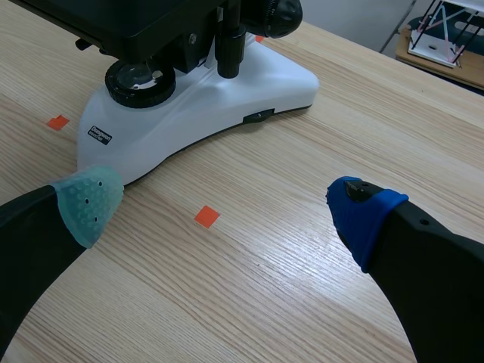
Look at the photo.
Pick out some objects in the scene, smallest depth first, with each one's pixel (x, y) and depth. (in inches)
1. white microscope: [187, 72]; 12.0 in
2. orange tape square: [206, 216]; 12.0 in
3. orange tape square: [57, 123]; 13.7 in
4. white metal stand: [445, 52]; 38.0 in

